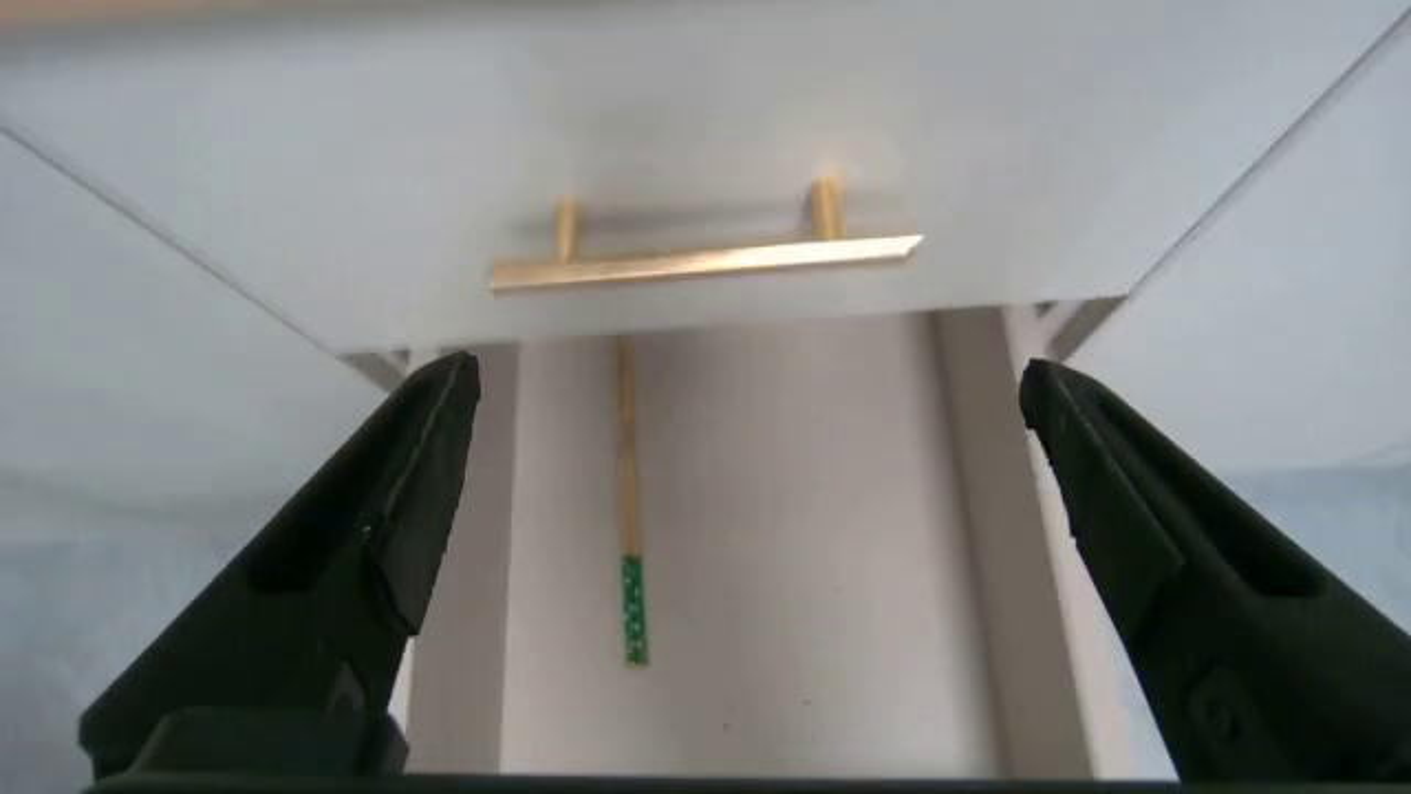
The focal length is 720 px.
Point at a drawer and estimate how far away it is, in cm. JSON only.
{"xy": [349, 146], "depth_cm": 21.2}
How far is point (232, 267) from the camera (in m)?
0.27
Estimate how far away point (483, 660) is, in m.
0.45
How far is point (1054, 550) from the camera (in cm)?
33.9
